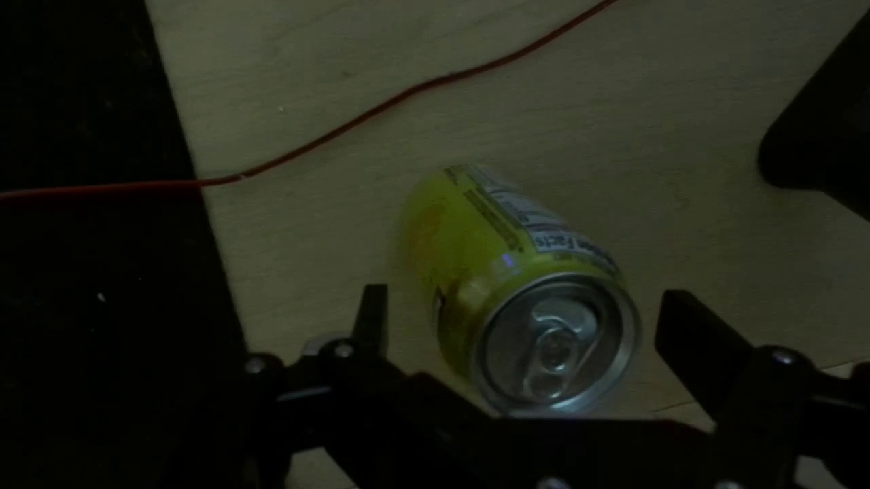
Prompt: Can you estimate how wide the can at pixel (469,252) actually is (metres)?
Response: I'd say 0.059 metres.

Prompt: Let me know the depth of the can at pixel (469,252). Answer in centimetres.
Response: It's about 16.4 centimetres away.

